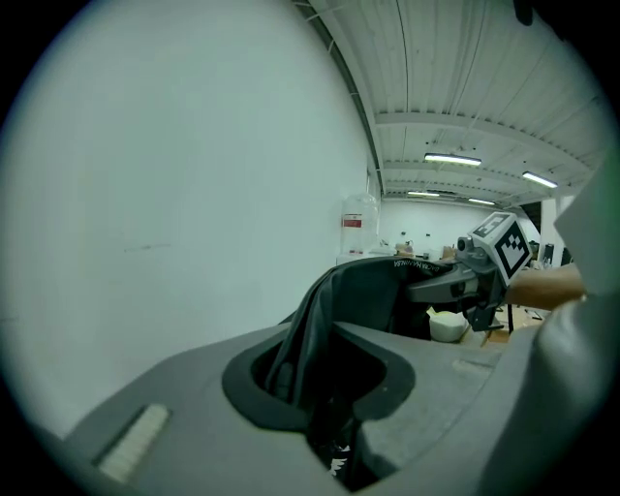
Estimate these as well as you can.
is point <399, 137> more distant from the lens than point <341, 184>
yes
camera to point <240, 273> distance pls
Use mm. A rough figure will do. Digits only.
404
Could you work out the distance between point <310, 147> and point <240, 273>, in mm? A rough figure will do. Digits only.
670
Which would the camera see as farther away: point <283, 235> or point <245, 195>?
point <283, 235>
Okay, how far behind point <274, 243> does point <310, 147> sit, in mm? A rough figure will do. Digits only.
134
